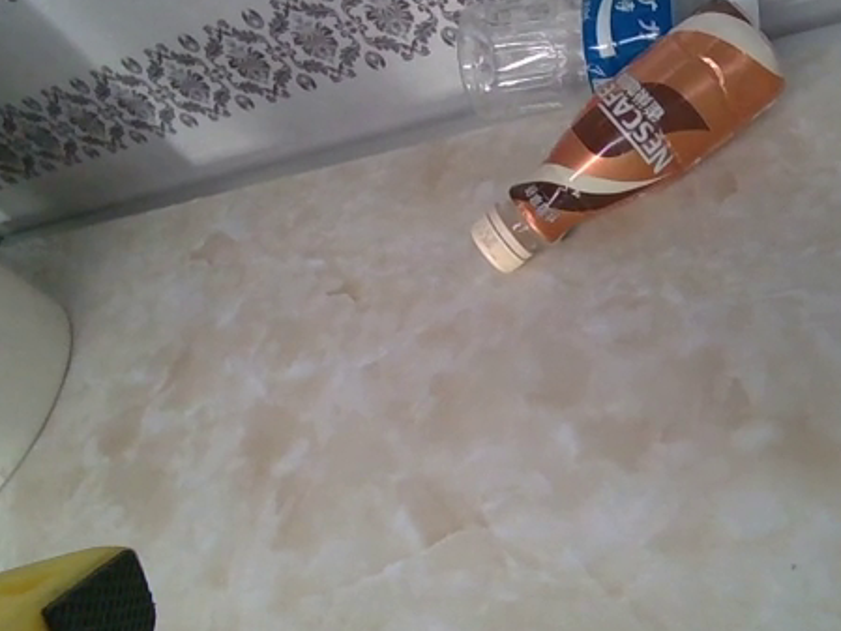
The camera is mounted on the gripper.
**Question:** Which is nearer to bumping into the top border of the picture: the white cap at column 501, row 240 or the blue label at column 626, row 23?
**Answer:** the blue label

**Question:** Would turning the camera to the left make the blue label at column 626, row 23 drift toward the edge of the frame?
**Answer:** yes

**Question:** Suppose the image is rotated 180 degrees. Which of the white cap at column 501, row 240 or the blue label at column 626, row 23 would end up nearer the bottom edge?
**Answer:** the blue label

